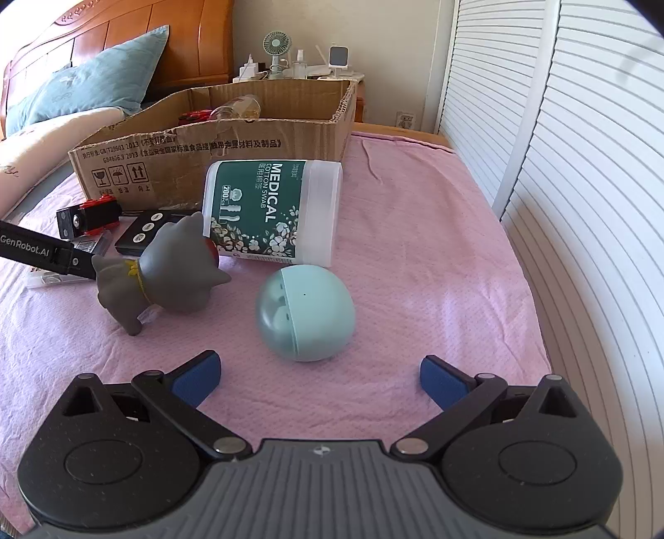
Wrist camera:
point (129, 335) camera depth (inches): 6
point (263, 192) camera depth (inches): 7
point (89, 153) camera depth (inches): 8
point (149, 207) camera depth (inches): 9
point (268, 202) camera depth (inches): 7
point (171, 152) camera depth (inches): 8
